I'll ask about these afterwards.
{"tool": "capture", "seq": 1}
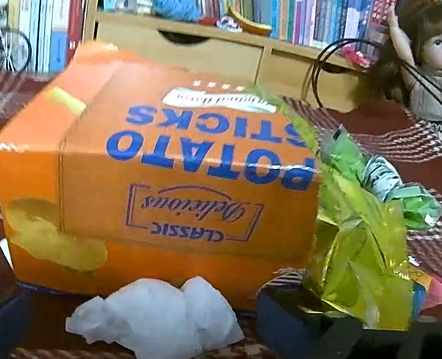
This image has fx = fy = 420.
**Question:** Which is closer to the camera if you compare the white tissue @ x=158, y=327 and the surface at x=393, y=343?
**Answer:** surface at x=393, y=343

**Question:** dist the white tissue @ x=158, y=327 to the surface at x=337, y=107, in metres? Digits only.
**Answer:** 0.563

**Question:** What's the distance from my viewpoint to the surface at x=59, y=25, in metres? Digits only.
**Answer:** 0.497

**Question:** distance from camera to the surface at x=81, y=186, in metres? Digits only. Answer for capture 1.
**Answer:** 0.134

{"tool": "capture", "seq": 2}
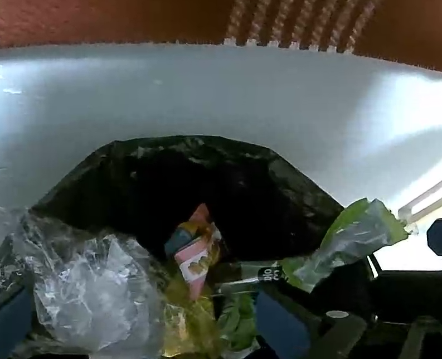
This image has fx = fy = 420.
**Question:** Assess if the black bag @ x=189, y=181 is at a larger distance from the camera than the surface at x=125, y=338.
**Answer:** Yes

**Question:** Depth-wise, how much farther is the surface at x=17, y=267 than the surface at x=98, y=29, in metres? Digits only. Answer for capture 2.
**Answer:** 0.051

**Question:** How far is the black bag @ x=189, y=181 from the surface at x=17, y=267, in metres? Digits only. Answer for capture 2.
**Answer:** 0.148

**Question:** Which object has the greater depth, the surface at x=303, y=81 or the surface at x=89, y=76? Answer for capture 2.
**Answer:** surface at x=303, y=81

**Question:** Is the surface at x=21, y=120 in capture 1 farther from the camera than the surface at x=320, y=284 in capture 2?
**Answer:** No

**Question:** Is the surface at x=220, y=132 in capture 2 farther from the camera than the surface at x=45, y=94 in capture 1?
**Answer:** Yes

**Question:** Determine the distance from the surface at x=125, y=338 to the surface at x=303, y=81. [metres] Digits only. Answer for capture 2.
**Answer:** 0.251

